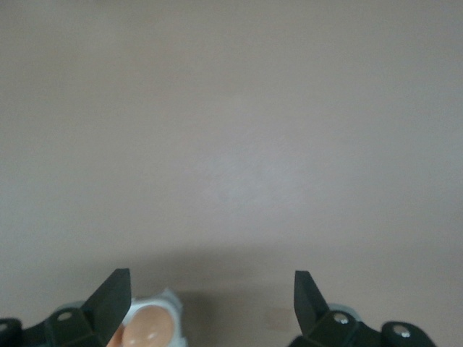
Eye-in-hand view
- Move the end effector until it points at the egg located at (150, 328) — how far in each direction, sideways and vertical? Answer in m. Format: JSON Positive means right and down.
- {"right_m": -0.064, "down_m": 0.090}
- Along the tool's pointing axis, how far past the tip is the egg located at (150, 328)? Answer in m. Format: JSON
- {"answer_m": 0.080}
